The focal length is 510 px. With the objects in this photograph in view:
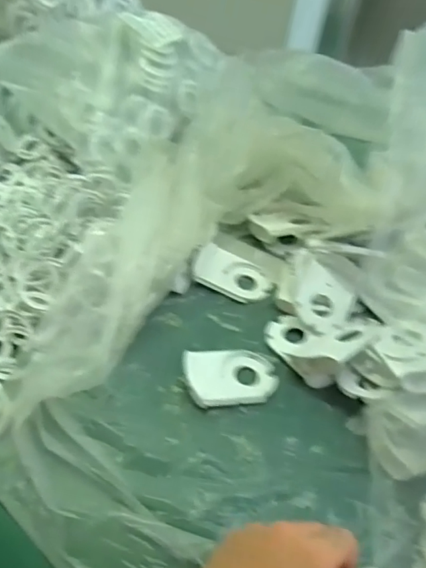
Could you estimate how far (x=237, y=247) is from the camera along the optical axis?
61.7cm

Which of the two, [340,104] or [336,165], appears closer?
[336,165]

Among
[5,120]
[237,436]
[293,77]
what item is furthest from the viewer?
[5,120]

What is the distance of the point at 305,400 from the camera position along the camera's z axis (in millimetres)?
459

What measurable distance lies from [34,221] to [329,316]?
1.014ft

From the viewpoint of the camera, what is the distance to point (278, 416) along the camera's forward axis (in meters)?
0.444

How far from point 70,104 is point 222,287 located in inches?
11.52

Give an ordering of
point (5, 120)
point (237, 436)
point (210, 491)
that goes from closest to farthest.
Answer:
1. point (210, 491)
2. point (237, 436)
3. point (5, 120)

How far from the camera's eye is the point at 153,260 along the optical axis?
18.83 inches

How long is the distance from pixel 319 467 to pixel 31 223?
0.360 meters

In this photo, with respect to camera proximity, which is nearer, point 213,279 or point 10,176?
point 213,279

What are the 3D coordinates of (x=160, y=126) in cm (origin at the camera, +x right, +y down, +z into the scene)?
(-6.7, -18.3, 66.5)

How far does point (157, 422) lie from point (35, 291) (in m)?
0.175

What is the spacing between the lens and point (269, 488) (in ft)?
1.272

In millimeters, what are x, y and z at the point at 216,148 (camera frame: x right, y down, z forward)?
(1, -137, 583)

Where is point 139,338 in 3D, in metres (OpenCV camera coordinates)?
(-0.071, 0.055, 0.482)

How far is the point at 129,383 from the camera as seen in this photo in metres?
0.444

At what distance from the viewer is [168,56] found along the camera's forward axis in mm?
683

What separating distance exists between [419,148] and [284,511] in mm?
339

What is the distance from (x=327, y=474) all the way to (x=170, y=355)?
0.582ft

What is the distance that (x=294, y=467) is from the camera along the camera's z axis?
0.405 m

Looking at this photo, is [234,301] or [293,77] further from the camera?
[293,77]

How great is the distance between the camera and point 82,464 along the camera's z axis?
372 millimetres
